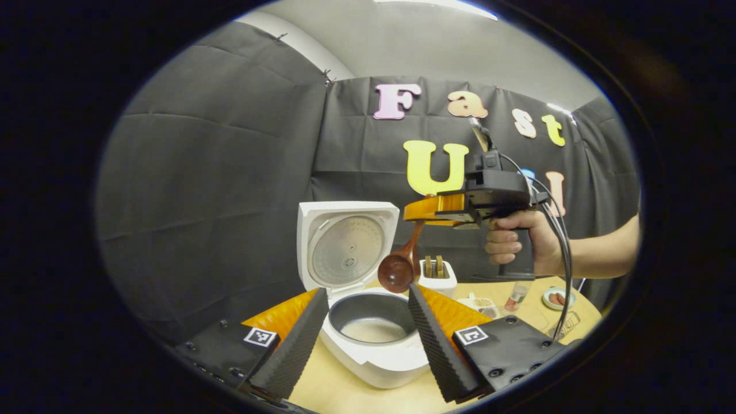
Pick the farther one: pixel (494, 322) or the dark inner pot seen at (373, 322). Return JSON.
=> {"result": "dark inner pot seen at (373, 322)"}
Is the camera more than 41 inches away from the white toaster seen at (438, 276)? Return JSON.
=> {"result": false}
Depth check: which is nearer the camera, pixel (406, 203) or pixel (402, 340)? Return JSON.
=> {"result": "pixel (402, 340)"}
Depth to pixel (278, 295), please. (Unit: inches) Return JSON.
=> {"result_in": 31.4}
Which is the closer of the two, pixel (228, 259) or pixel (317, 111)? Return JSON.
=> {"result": "pixel (228, 259)"}
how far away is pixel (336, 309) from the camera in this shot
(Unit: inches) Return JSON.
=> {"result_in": 15.4}
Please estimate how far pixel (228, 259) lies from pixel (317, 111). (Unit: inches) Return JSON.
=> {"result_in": 41.9}
